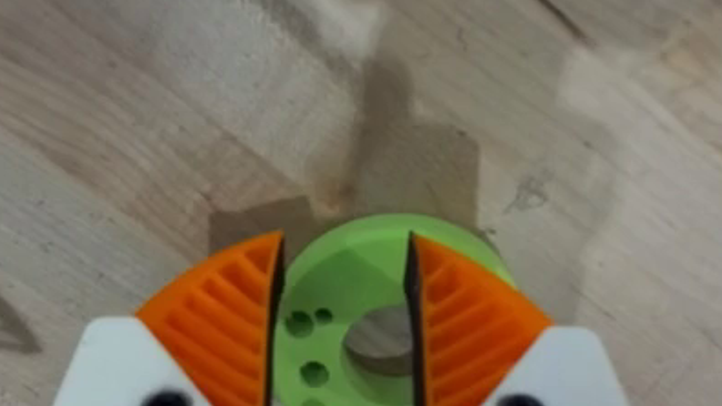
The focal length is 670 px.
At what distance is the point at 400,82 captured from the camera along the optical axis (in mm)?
216

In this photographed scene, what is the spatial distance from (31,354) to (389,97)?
0.532 ft

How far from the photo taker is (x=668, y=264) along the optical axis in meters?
0.232

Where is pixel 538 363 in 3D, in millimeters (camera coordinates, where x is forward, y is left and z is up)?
(126, -33, -30)

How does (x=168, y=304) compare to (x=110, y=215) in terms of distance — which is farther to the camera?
(x=110, y=215)

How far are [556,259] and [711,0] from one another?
0.092m

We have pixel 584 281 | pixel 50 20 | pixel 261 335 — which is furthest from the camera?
pixel 584 281

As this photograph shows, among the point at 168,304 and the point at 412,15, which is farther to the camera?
the point at 412,15

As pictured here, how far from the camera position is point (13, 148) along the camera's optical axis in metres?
0.219

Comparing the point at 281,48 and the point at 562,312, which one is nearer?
the point at 281,48

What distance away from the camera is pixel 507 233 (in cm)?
22.9

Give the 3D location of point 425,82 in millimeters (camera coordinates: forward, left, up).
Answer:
(216, -20, 38)

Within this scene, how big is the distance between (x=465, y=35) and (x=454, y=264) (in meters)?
0.083

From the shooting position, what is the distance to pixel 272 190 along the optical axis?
22.4cm

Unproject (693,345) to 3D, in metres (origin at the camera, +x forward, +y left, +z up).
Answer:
(0.241, -0.118, -0.051)

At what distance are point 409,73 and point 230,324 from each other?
10.9 centimetres

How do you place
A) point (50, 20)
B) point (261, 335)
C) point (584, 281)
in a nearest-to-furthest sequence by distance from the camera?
point (261, 335) < point (50, 20) < point (584, 281)

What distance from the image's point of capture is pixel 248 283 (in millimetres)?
157

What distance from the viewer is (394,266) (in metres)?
0.218

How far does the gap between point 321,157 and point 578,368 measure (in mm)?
120

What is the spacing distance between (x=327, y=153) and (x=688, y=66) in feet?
0.383

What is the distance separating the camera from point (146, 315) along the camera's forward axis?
0.452 ft

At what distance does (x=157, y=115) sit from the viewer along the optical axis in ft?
0.711
